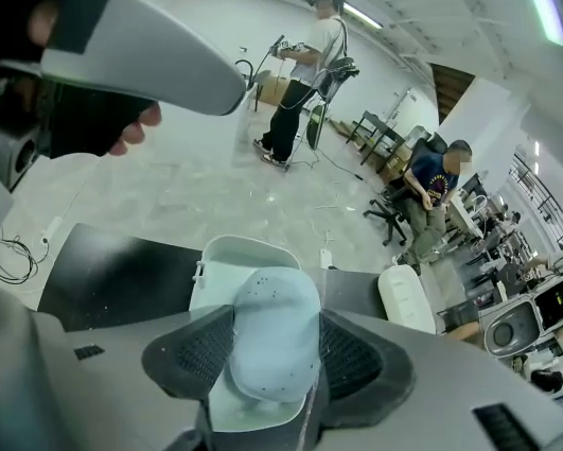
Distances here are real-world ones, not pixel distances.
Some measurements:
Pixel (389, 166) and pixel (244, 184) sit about two hundred eighty-six centimetres from each other.
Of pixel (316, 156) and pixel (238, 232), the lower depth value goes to pixel (238, 232).
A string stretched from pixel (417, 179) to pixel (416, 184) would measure four centimetres.
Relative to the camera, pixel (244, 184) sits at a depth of one hundred thirty-one centimetres.
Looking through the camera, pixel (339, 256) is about one hundred twenty-two centimetres away.
